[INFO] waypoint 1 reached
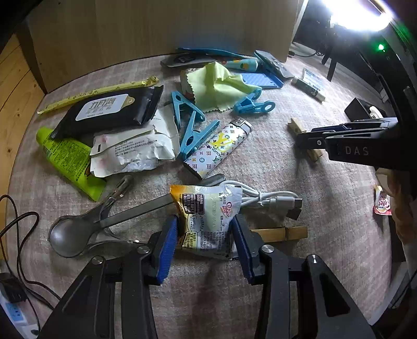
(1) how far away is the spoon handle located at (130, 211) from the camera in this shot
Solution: 0.109 m
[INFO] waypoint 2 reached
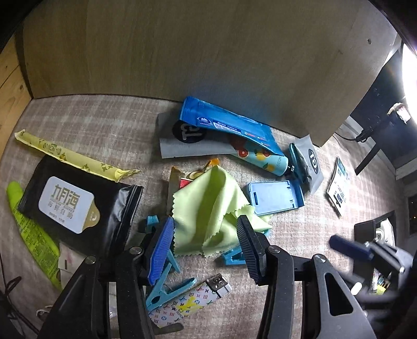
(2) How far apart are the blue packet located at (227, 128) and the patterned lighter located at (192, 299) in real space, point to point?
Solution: 0.164 m
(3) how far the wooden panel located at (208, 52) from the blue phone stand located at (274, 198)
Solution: 0.165 m
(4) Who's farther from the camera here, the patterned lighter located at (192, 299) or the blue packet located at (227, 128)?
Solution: the blue packet
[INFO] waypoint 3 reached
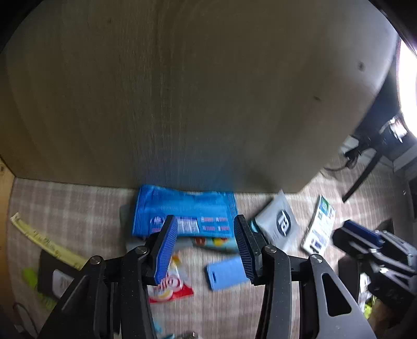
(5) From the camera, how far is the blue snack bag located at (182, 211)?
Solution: 0.167 m
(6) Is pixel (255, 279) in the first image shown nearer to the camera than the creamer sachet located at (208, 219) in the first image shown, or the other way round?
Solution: pixel (255, 279) in the first image shown
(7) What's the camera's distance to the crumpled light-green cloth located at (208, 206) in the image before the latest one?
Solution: 0.121 m
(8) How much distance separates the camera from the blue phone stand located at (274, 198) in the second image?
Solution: 0.156 m
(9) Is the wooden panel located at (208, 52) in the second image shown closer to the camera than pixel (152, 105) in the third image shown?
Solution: no
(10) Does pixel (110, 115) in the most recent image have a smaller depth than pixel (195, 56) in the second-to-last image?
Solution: yes
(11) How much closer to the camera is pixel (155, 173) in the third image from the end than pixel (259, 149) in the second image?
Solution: 0.030 m
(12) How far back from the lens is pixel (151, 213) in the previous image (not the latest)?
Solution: 0.131 m
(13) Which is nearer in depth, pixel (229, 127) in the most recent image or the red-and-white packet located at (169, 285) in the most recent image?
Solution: pixel (229, 127) in the most recent image
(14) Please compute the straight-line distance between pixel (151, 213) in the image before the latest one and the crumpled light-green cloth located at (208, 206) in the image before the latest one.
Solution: 0.052 m
